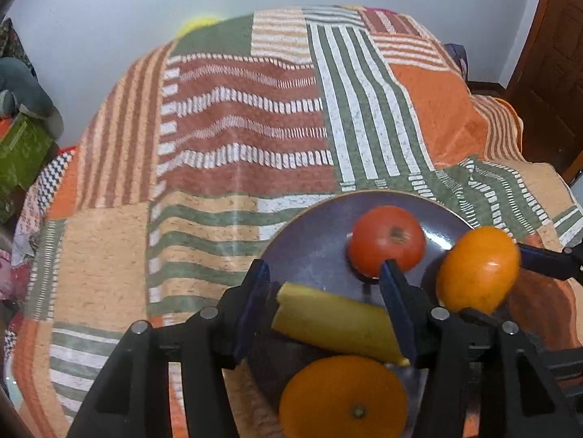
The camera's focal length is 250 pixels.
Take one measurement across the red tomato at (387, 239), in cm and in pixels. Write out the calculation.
Real size ≈ 4.8 cm
Opposite edges: (345, 249), (422, 231)
Size in pixels = √((422 - 345)² + (249 - 231)²) = 79 px
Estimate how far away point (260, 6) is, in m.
0.776
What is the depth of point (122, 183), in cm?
19.7
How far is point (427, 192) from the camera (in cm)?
22.9
